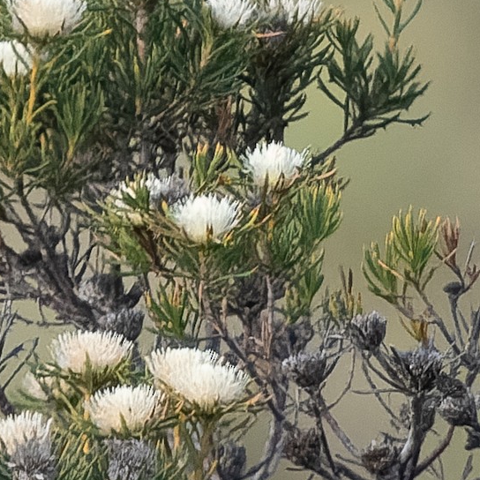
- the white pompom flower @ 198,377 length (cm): 5
